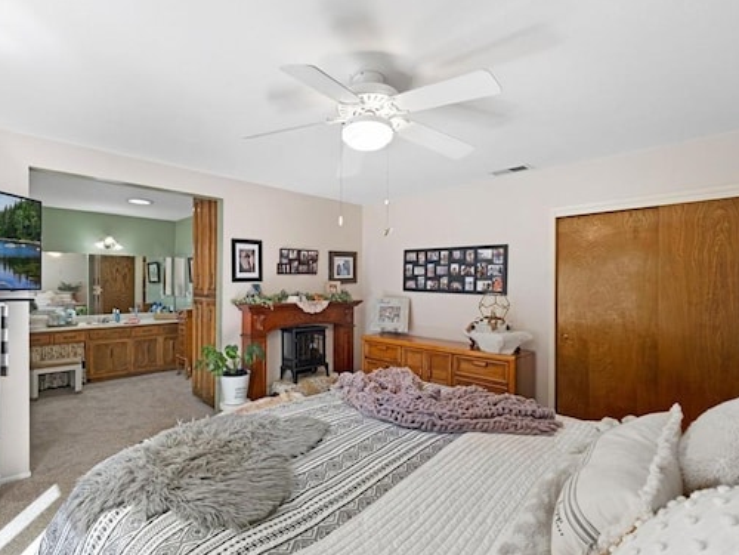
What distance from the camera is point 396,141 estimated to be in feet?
9.46

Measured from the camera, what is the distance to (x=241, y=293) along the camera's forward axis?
3840 millimetres

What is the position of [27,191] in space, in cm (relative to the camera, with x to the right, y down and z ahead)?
(-237, -59, 250)

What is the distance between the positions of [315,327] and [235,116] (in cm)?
256

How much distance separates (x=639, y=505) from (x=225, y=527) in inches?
37.7

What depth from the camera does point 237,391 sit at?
3.56 metres

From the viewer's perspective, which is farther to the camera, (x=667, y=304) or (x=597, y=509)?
(x=667, y=304)

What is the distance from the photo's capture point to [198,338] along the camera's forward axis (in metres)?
4.02

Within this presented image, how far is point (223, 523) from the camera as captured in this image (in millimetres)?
989

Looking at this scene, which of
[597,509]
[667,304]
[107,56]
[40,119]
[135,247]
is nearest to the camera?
[597,509]

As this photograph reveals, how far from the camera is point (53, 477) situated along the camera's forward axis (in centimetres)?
246

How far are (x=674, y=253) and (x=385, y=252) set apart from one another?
2.70 m

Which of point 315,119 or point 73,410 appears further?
point 73,410

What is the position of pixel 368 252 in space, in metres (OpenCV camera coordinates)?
(-0.04, -0.32, 5.05)

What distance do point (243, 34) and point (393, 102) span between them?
695 mm

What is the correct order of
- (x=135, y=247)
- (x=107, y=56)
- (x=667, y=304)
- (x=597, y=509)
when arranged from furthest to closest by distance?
1. (x=135, y=247)
2. (x=667, y=304)
3. (x=107, y=56)
4. (x=597, y=509)

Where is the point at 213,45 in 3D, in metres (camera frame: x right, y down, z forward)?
(-0.66, -0.97, 1.61)

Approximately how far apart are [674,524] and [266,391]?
3.61 meters

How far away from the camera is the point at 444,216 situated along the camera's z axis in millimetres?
4348

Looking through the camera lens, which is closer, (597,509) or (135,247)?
(597,509)

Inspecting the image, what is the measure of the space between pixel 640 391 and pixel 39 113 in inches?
178

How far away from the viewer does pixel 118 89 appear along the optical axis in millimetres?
1930

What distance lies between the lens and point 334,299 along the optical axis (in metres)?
4.39
